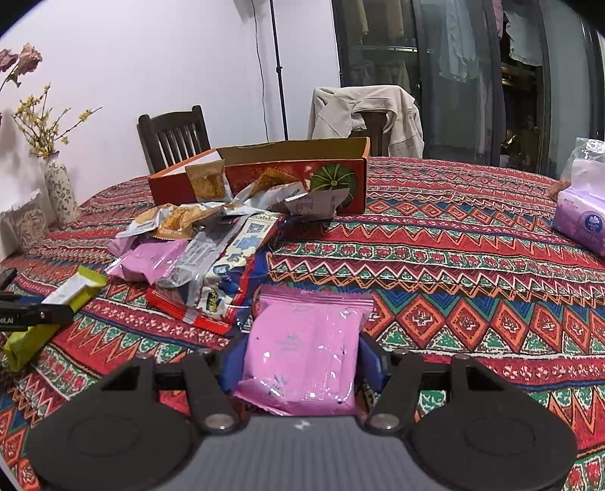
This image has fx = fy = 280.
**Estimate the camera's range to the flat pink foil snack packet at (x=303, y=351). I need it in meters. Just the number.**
0.121

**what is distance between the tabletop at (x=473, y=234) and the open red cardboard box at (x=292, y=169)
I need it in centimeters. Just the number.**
22.4

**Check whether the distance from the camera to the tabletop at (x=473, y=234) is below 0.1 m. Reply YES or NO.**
NO

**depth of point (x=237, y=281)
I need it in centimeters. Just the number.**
20.3

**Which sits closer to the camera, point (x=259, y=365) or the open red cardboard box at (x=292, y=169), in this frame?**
point (x=259, y=365)

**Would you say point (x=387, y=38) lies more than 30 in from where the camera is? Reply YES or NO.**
YES

